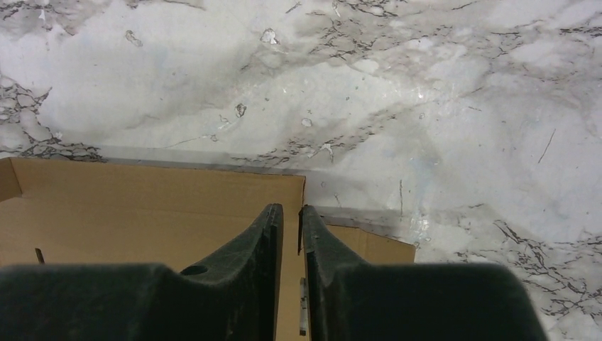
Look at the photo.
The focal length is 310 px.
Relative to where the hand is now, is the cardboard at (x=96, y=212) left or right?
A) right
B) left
B) left
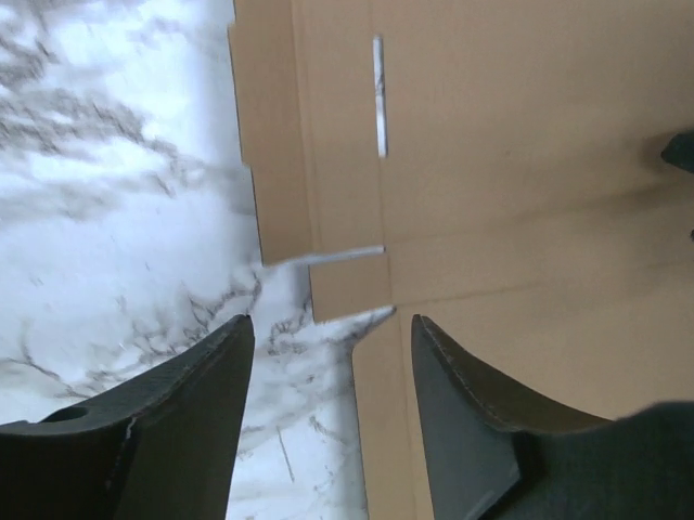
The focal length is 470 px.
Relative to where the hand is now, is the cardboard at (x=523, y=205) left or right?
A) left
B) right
B) right
